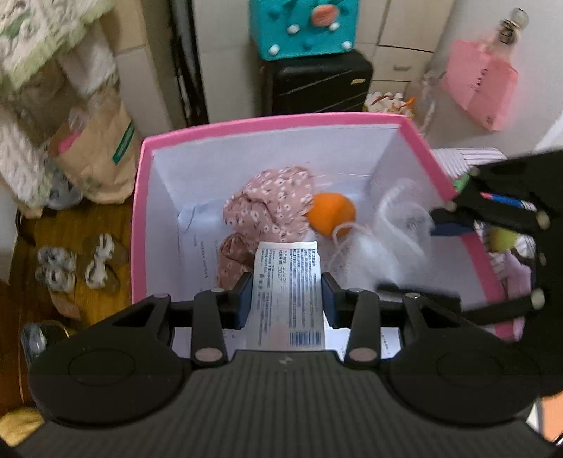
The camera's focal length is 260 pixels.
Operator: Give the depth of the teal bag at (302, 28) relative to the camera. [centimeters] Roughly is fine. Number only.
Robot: 58
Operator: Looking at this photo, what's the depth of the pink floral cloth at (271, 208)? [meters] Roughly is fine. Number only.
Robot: 0.17
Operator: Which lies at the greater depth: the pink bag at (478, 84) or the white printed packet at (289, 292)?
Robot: pink bag
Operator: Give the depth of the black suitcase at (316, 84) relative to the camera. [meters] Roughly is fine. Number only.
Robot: 0.71
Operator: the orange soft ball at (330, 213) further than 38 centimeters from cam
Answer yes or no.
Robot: No
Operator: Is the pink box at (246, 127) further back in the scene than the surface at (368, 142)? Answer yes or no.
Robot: No
